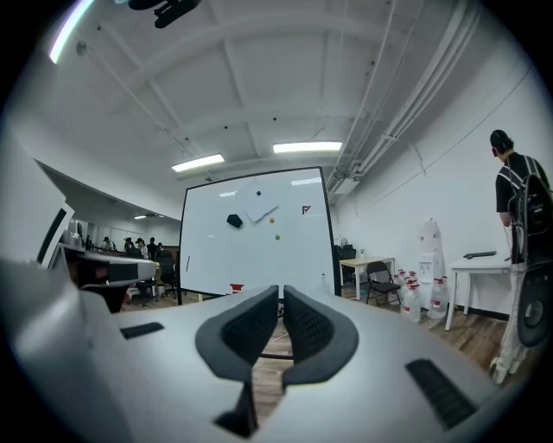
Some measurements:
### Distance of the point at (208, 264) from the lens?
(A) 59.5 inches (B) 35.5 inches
B

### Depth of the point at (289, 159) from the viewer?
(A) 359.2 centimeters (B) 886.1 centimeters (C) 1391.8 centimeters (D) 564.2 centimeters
A

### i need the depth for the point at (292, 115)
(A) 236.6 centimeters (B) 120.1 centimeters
A

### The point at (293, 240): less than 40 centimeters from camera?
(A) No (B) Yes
A

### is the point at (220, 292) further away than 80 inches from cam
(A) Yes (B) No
B

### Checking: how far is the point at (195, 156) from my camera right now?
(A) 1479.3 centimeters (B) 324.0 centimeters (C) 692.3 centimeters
B

